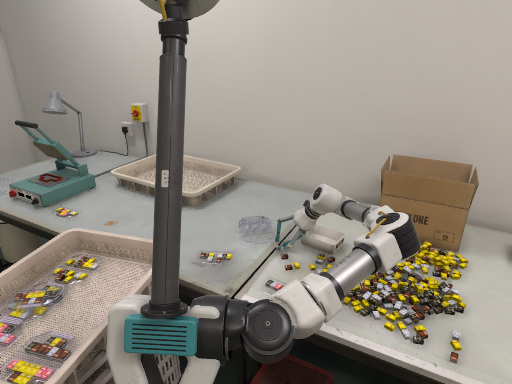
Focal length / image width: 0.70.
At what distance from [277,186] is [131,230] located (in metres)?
0.804

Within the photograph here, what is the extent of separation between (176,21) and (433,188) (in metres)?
1.076

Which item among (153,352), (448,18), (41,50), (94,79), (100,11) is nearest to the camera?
(153,352)

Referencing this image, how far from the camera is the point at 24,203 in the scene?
178.1cm

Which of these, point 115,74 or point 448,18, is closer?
point 448,18

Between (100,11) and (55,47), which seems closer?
(100,11)

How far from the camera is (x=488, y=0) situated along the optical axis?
131.1 centimetres

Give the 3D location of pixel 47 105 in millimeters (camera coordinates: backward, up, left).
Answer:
(-2113, 504, 1215)

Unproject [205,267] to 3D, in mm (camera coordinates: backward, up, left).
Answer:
(-1295, -270, 180)

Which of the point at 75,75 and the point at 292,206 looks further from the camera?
the point at 75,75

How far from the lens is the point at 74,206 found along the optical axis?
175.0 cm

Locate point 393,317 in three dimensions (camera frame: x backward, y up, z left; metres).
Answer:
(-1.051, -0.364, -0.398)

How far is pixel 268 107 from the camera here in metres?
1.887

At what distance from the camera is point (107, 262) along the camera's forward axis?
126.8cm

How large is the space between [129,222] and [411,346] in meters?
1.195

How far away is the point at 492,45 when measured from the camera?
1.351 metres

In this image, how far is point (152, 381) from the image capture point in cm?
72.5

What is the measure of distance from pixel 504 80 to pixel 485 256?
26.30 inches

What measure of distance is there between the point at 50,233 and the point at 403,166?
5.067ft

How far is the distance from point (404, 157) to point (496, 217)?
470 mm

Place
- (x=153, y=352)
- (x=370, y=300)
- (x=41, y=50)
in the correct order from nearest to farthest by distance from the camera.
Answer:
(x=153, y=352)
(x=370, y=300)
(x=41, y=50)

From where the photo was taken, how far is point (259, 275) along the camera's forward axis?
1.251m

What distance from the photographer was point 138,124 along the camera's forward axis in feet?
7.836
